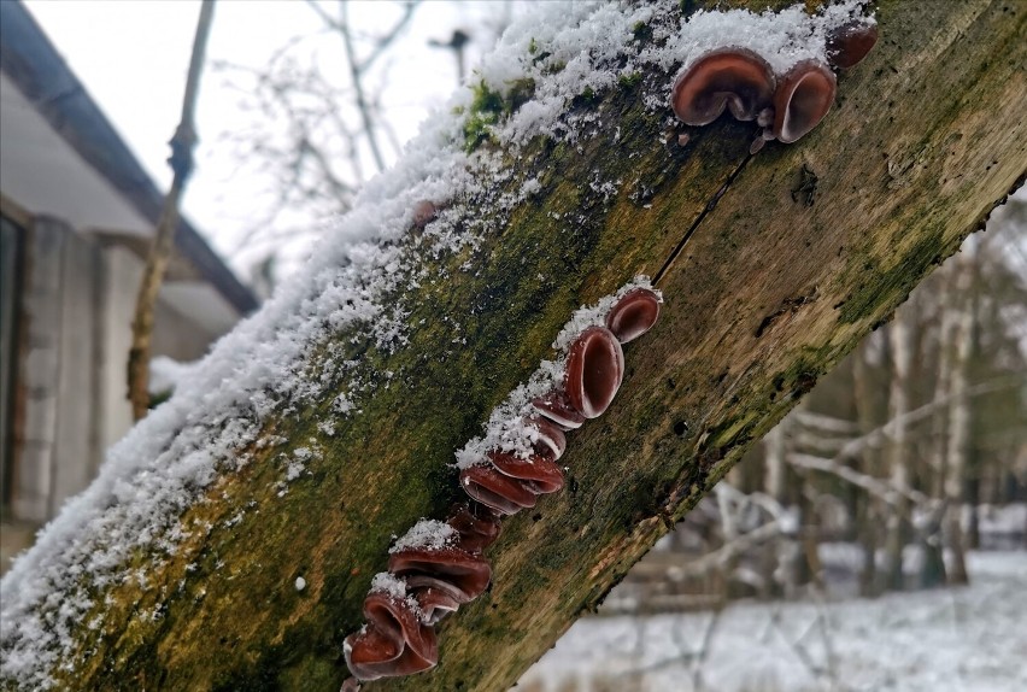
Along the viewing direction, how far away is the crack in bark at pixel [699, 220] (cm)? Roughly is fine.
34 centimeters
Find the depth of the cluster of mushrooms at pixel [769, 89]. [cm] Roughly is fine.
32 centimeters
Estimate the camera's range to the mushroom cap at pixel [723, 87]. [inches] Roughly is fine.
13 inches
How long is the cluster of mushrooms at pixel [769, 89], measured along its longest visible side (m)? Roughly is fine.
0.08 meters
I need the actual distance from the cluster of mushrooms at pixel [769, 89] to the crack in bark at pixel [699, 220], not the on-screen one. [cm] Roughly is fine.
6 centimeters
